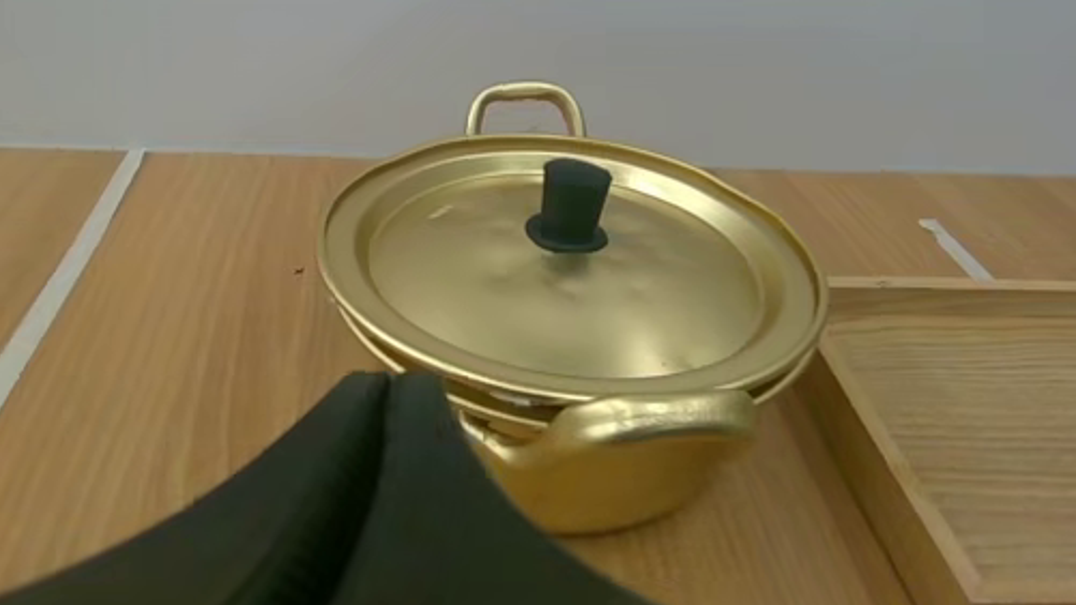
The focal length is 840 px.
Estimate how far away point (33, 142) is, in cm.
47.4
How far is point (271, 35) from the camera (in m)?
0.450
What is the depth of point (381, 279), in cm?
26.8
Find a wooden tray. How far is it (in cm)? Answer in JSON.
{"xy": [898, 483], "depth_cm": 26.8}
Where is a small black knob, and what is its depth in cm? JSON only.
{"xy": [570, 207], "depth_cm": 27.0}
